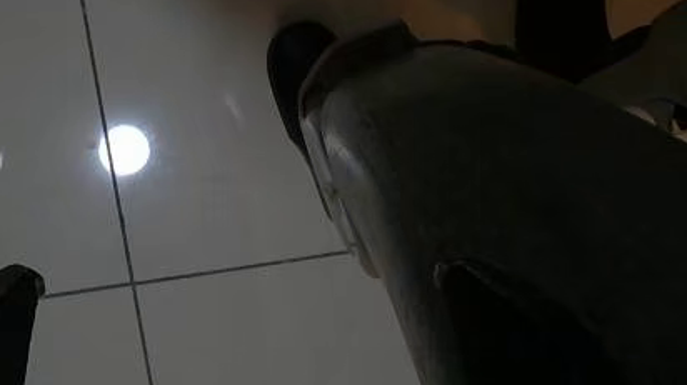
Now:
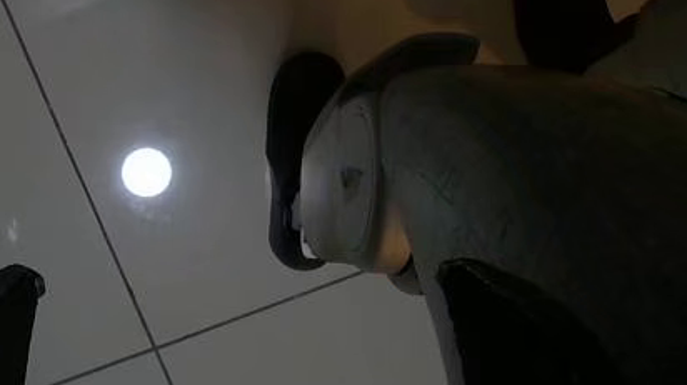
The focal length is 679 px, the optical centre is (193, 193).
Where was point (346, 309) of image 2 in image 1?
[329, 284]
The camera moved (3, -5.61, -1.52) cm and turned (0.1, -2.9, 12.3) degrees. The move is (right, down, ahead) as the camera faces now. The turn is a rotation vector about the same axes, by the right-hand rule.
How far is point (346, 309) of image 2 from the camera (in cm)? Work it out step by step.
In image 1: (329, 284)
Lens distortion: small
Without the rotation = (329, 284) rotated by (-0.1, 2.9, -12.3) degrees = (382, 251)
Shift in y = 251 - 309 = -58 px
Pixels from centre = 251 - 193 = 58 px
Depth = (focal length · move down - pixels from centre · move ahead) / shift = (679 · (-5.61) - 58 · (-1.52)) / (-58) = (-3809.19 - (-88.16)) / (-58) = -3721.03 / (-58) = 64.2 cm
